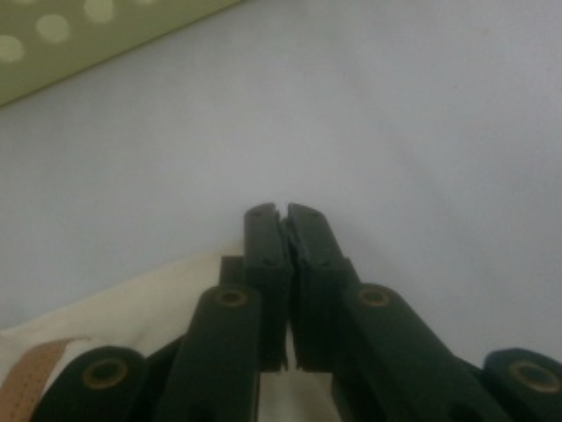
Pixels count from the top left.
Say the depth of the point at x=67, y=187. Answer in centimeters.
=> Roughly 11.7 centimeters from the viewpoint.
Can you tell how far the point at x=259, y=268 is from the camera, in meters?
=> I'd estimate 0.075 meters.
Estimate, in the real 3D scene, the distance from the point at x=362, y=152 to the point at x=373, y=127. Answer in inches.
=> Just about 0.4 inches.
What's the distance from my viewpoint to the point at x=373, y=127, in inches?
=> Close to 4.9 inches.
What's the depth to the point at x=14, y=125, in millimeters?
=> Its depth is about 123 millimeters.
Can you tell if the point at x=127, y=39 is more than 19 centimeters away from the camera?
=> no
